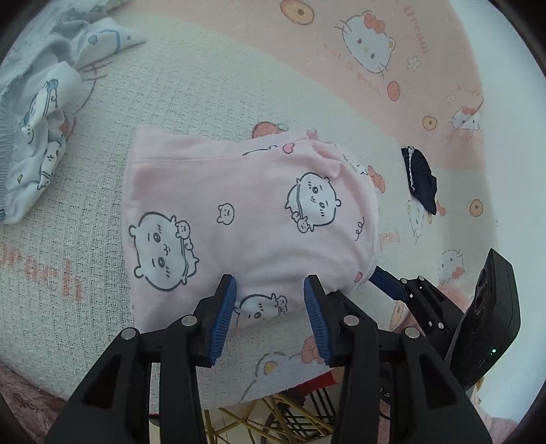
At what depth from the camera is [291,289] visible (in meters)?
0.151

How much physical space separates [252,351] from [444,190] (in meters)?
0.760

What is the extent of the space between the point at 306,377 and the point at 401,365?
0.166m

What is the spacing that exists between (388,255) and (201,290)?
0.927 feet

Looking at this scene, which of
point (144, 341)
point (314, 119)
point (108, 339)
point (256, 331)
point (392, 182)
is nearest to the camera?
point (144, 341)

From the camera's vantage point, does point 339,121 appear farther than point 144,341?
Yes

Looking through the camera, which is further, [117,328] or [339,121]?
[339,121]

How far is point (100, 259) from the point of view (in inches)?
4.10

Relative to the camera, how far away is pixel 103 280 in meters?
0.103

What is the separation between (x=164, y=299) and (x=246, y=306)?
0.057 metres

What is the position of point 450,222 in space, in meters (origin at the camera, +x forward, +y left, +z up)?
(0.520, -0.616, 0.013)

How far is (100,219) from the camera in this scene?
4.25 inches

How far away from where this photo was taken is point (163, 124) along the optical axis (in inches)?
5.52

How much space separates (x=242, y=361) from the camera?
15.0 cm

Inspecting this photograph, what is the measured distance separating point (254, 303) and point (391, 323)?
277mm

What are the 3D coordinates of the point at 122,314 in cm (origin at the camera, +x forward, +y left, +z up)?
(10.8, 10.0, -5.9)

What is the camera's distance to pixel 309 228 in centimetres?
15.6

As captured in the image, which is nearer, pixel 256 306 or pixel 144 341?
pixel 144 341

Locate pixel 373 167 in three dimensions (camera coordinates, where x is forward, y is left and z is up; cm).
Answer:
(31.2, -17.3, 9.8)

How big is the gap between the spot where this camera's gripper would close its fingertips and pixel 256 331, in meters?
0.062

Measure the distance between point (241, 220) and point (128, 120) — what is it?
124 millimetres

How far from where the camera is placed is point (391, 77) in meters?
0.365

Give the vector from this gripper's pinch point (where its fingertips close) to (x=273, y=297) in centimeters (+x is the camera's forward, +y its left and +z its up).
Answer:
(1.6, -0.3, -1.7)

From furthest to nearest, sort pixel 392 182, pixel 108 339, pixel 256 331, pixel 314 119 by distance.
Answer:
1. pixel 392 182
2. pixel 314 119
3. pixel 256 331
4. pixel 108 339

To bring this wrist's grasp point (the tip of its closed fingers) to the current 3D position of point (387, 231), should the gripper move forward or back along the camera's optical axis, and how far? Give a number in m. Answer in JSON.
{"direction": "forward", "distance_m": 0.168}

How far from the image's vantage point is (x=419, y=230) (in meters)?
0.386

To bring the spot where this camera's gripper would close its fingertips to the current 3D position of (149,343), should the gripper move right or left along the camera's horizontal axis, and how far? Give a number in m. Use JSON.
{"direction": "left", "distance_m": 0.048}
